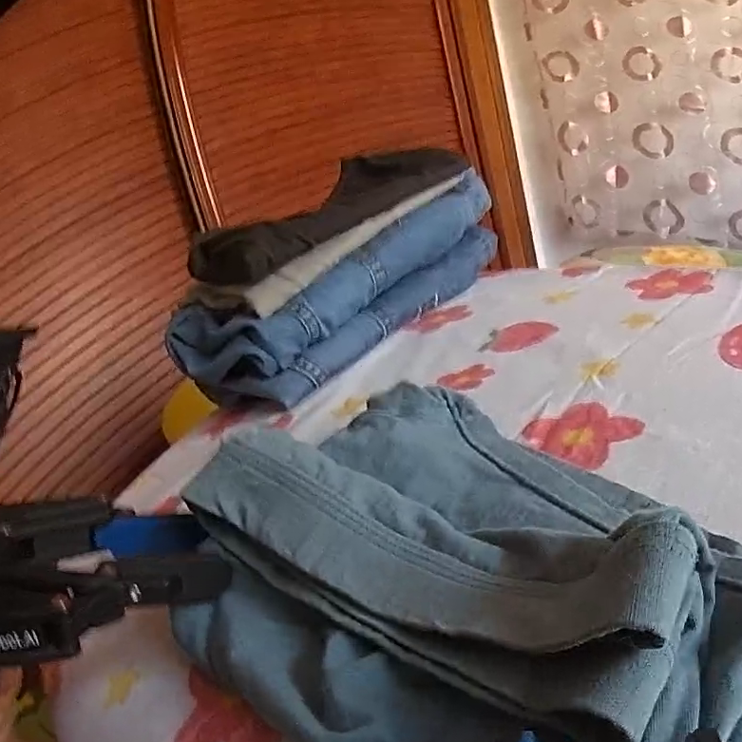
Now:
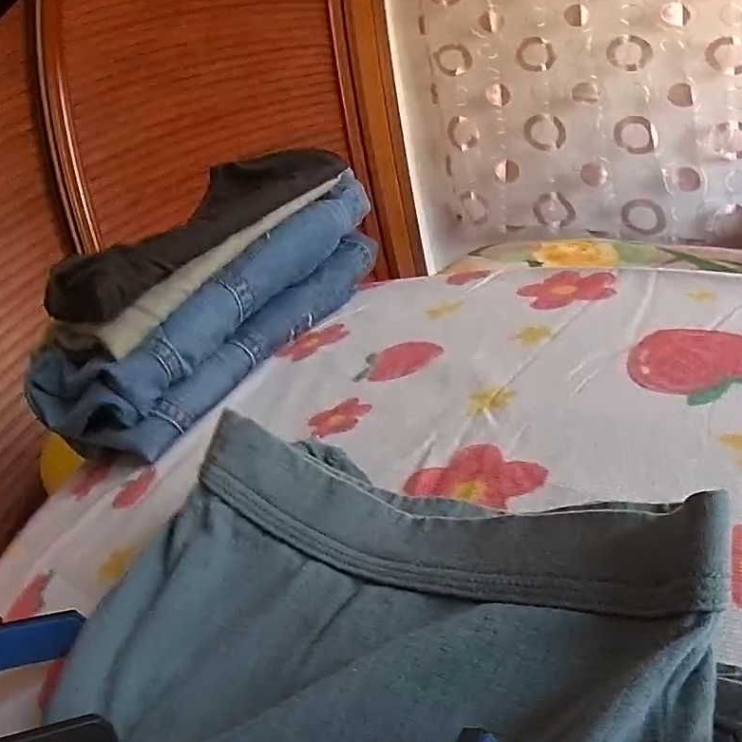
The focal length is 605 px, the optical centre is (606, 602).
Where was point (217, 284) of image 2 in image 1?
[353, 261]
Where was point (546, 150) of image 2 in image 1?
[655, 158]
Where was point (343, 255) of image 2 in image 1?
[467, 245]
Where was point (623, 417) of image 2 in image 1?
[712, 388]
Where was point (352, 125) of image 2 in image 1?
[466, 127]
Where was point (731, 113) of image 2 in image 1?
out of view
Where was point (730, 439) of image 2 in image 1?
out of view
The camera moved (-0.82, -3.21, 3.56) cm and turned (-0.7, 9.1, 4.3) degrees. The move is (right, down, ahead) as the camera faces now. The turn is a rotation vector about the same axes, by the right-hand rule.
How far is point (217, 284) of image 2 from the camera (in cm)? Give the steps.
Match in image 1: (353, 261)
Lens distortion: too large to triangulate
Depth ≈ 27.6 cm
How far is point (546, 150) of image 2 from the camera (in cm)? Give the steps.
Match in image 1: (655, 158)
Lens distortion: too large to triangulate
Depth ≈ 160.4 cm
